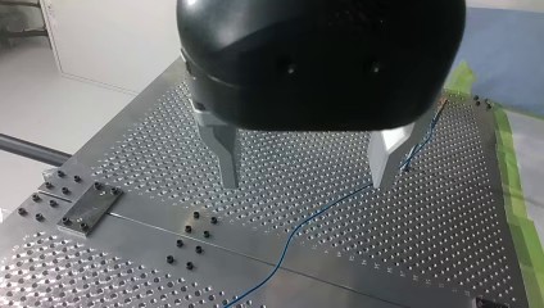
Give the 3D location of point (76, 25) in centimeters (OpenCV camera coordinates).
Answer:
(-93.0, -65.6, 181.9)

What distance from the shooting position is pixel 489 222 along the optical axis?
2.340 feet

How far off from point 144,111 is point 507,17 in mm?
1246

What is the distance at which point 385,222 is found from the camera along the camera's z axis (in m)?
0.679

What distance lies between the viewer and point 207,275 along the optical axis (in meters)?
0.556

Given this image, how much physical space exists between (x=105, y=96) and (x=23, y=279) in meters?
1.648

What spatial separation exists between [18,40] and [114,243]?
2262mm

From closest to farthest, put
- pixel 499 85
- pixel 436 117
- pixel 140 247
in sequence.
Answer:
pixel 140 247 < pixel 436 117 < pixel 499 85

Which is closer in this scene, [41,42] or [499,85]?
[499,85]

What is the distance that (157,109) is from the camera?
0.829m

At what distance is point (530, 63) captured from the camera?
121.6 centimetres

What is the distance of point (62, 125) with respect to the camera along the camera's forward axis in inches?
70.45

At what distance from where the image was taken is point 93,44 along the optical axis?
1.871 m

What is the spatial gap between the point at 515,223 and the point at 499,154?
0.713 feet

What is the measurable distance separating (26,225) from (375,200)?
0.567 meters

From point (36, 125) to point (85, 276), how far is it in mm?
1523

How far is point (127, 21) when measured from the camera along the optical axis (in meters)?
1.750

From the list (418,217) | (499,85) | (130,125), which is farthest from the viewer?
(499,85)

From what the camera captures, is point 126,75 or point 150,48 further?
point 126,75

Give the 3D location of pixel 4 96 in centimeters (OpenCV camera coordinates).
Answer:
(-130.8, -33.3, 187.6)

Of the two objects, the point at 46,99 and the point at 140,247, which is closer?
the point at 140,247

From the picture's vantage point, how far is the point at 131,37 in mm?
1804

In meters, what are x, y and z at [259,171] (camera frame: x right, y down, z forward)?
(-0.031, 0.010, 0.731)
